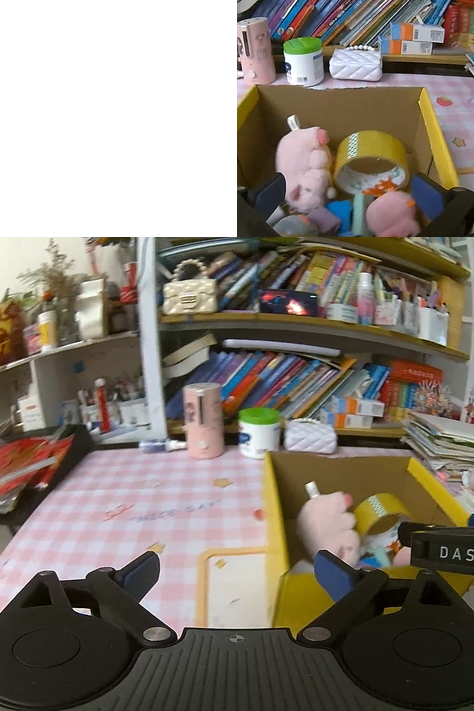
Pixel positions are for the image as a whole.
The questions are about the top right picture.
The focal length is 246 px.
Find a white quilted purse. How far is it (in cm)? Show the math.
Location: (356, 64)
Opposite edges: (329, 61), (382, 64)
Size in the image = sqrt((382 - 329)**2 + (64 - 61)**2) = 53 px
Real size ~ 12.7 cm
Distance from the camera = focal length * real size / size in the image = 246 * 12.7 / 53 = 58.9 cm
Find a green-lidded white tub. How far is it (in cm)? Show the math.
Location: (304, 61)
Opposite edges: (285, 63), (322, 61)
Size in the image = sqrt((322 - 285)**2 + (63 - 61)**2) = 37 px
Real size ~ 9.0 cm
Distance from the camera = focal length * real size / size in the image = 246 * 9.0 / 37 = 59.8 cm
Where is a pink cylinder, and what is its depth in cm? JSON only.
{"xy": [255, 51], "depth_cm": 54.9}
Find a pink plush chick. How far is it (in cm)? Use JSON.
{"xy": [394, 216], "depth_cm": 24.1}
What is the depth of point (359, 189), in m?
0.316
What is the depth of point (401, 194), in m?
0.258
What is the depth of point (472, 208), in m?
0.078
